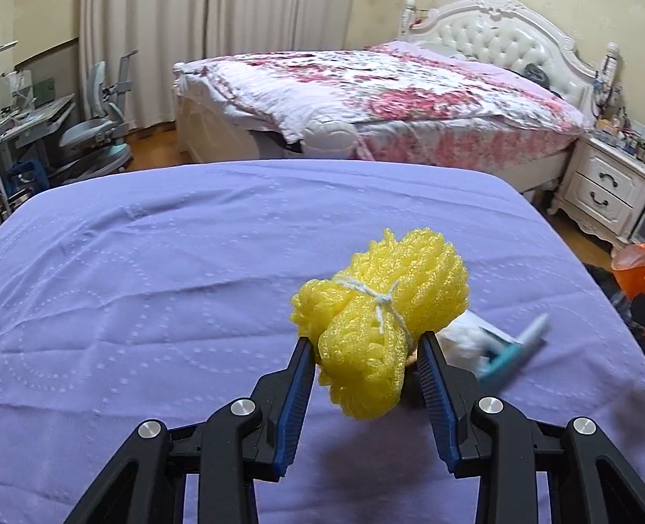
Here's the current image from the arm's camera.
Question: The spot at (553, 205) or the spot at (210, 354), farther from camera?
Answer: The spot at (553, 205).

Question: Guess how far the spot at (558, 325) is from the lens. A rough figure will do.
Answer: About 20 centimeters.

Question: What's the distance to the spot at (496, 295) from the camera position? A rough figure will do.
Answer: About 23 centimeters.

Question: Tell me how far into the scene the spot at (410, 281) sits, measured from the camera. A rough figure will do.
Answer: About 11 centimeters.

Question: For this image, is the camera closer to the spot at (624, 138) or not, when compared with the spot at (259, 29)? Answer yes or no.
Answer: Yes.

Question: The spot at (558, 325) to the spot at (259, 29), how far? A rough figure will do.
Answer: About 301 centimeters.

